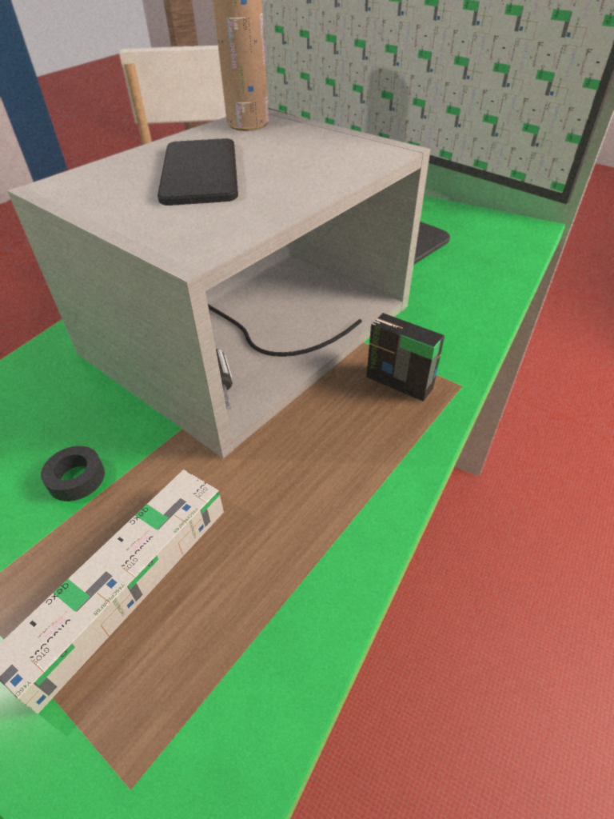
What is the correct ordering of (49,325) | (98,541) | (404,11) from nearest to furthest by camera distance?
1. (98,541)
2. (404,11)
3. (49,325)

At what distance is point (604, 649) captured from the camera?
1083 millimetres

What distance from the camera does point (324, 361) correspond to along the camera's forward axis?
0.622 meters

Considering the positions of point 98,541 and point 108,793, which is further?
point 98,541

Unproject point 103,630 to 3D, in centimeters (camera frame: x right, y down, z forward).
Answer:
(-15.9, 17.2, 39.9)

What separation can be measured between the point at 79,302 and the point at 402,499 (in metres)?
0.401

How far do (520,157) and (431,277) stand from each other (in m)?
0.198

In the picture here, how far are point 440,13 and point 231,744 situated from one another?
78.4cm

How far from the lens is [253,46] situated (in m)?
0.572

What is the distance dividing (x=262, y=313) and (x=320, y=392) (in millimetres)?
161

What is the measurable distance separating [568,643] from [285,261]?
988mm

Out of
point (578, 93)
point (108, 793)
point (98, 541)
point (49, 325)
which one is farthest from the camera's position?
point (49, 325)

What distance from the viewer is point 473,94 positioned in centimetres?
63.7

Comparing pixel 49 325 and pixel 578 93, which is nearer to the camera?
pixel 578 93

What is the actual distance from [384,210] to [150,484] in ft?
1.422

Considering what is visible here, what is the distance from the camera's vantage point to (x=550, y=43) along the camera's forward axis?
55.3 centimetres

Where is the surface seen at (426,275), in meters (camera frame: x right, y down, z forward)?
(0.184, -0.206, 0.786)

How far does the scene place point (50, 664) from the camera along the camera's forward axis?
0.361m

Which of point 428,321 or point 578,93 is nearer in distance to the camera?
point 578,93

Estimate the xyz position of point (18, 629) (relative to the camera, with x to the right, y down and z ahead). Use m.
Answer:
(-0.213, 0.163, 0.378)

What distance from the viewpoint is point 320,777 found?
93.4 centimetres

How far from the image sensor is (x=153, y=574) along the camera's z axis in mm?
427

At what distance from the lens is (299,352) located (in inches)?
24.68
